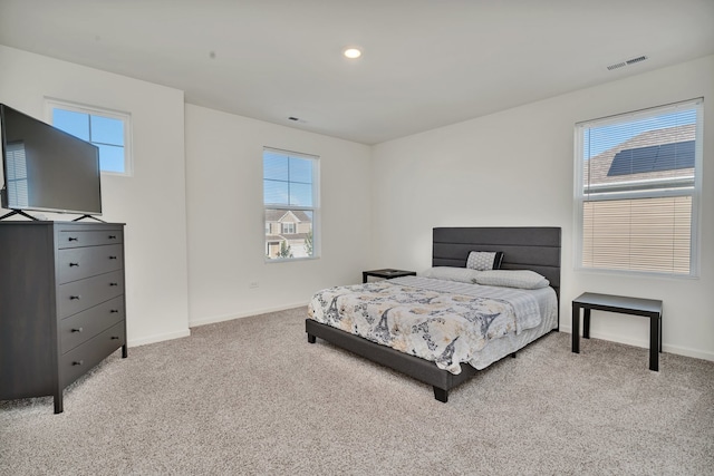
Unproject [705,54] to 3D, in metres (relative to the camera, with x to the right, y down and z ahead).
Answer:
(3.05, -1.61, 2.96)

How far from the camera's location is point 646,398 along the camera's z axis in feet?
7.73

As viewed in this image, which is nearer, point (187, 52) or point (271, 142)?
point (187, 52)

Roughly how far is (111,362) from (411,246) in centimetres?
415

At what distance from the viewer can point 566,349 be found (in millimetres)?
3314

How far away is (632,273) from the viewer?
344 cm

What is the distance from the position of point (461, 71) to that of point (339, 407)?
3119 mm

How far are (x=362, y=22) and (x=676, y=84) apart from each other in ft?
9.92

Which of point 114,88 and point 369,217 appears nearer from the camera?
point 114,88

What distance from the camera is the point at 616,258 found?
3.56 m

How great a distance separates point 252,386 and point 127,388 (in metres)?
0.93

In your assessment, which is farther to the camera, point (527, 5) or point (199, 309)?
point (199, 309)

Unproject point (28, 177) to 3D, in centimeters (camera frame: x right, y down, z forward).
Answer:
(-220, -40, 226)

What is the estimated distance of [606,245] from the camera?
143 inches

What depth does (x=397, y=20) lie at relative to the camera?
95.8 inches

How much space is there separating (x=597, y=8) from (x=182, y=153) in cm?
389

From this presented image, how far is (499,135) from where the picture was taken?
4414 mm

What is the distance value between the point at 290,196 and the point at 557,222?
3.56 m

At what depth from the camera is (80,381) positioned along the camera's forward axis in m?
2.65

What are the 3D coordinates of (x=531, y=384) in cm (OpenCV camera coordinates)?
(134, 112, 259)

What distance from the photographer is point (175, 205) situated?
3701 mm

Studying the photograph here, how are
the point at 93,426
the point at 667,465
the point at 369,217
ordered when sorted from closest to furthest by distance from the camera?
the point at 667,465 → the point at 93,426 → the point at 369,217

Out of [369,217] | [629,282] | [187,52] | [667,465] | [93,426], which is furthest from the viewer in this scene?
[369,217]
